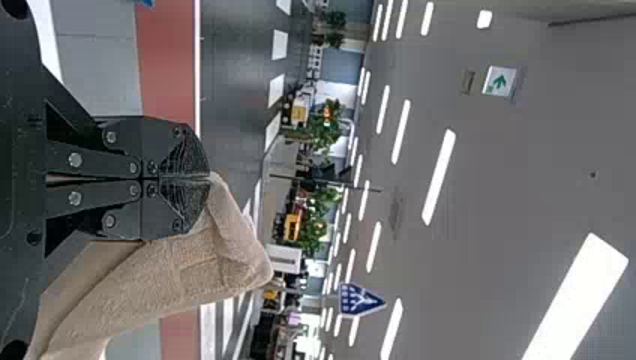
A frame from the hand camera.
The picture puts the blue sign seen at (360, 300) at a depth of 3.3 metres.
The white sign seen at (500, 80) has a depth from the camera of 2.7 metres.
The camera is separated from the grey ceiling seen at (548, 158) by 2.2 metres.
Relative to the camera, the spot at (441, 285) sits at a depth of 3.7 metres.
The distance from the blue sign seen at (360, 300) to the grey ceiling seen at (548, 158) is 2.1 metres.
